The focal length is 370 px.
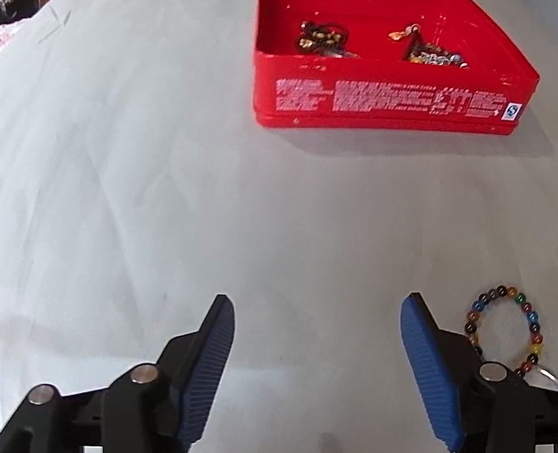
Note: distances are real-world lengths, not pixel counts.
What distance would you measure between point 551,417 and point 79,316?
0.769 ft

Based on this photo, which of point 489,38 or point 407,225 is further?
point 489,38

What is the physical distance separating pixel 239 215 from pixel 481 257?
169 millimetres

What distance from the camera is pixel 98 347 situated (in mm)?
193

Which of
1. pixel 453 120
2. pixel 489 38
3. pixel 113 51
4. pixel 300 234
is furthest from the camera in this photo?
pixel 113 51

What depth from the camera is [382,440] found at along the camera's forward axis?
0.167 m

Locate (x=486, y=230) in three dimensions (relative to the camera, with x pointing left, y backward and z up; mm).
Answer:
(-151, -240, -4)

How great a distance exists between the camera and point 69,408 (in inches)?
2.78

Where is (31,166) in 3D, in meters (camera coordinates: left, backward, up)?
(0.218, -0.269, 0.048)

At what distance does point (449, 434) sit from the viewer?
0.065 m

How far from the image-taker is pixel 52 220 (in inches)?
9.44

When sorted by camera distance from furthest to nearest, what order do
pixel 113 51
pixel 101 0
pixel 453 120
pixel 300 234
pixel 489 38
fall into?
pixel 101 0 > pixel 113 51 > pixel 489 38 > pixel 453 120 > pixel 300 234

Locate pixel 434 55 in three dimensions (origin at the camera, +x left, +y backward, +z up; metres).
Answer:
(-0.165, -0.342, 0.184)

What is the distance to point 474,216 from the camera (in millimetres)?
247

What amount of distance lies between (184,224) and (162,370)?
16.6 cm

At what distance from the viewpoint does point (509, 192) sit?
0.260 m

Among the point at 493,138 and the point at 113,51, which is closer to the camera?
the point at 493,138

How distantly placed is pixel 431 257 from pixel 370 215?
5.1 cm

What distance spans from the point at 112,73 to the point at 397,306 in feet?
1.133

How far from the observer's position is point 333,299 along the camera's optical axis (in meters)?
0.214

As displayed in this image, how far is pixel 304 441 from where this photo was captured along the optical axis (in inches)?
6.64

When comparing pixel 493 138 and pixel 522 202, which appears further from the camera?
pixel 493 138

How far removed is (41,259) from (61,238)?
0.071 feet
